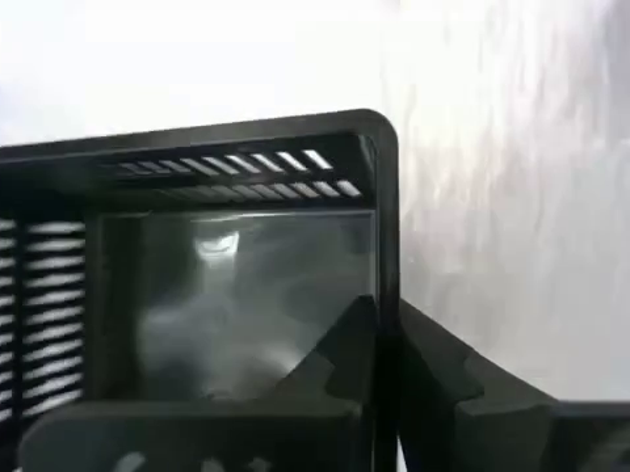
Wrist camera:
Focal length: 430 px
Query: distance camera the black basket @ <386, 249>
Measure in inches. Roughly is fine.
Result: 4 inches
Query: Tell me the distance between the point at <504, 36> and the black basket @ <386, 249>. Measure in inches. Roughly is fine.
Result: 6 inches
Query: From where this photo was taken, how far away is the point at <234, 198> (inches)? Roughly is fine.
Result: 6 inches
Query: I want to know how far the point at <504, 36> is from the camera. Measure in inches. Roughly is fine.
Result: 7 inches
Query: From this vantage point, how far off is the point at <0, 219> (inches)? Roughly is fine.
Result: 6 inches
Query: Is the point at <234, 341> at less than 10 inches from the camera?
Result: yes
